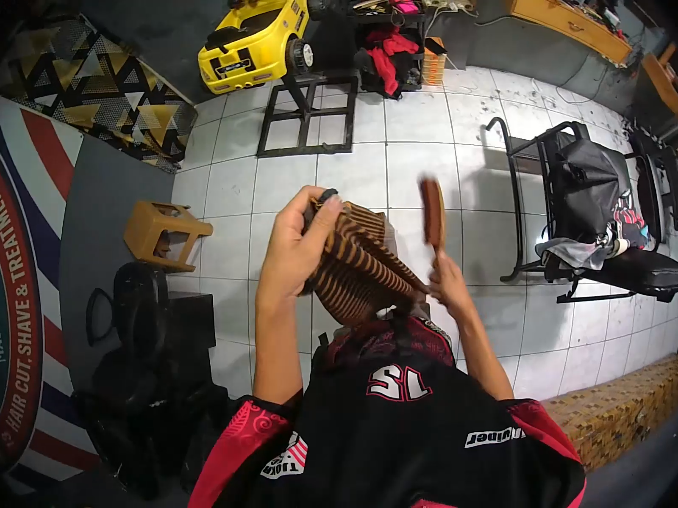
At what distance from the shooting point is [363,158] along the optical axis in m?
1.380

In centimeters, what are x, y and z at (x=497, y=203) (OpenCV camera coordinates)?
(85.1, -27.3, 119.2)

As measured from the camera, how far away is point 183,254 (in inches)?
56.27

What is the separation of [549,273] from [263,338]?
3.064 ft

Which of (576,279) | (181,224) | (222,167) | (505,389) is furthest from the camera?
(222,167)

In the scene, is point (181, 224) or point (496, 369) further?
point (181, 224)

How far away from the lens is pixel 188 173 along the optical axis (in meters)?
1.676

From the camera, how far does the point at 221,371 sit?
1.506 metres

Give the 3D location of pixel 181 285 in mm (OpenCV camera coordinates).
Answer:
(-1116, 216, 1591)

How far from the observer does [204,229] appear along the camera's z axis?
1.516m

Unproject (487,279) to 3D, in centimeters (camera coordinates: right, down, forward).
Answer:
(77.7, 12.8, 119.7)

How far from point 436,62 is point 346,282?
144.6 centimetres

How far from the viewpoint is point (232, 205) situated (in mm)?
1544

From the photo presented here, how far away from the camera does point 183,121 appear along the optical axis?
159.8 centimetres

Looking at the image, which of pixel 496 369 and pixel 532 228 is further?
pixel 532 228

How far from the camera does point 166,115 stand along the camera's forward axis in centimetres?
143.0

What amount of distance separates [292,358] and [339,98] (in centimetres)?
158.2

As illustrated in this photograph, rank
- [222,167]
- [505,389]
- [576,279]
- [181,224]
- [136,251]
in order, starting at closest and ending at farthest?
[505,389]
[576,279]
[136,251]
[181,224]
[222,167]

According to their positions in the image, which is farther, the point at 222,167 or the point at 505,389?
the point at 222,167

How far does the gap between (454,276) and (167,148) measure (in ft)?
6.821

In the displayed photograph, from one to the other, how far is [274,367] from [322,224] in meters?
0.177

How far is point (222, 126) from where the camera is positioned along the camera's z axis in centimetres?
166.7

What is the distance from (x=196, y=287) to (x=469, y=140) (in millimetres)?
1941
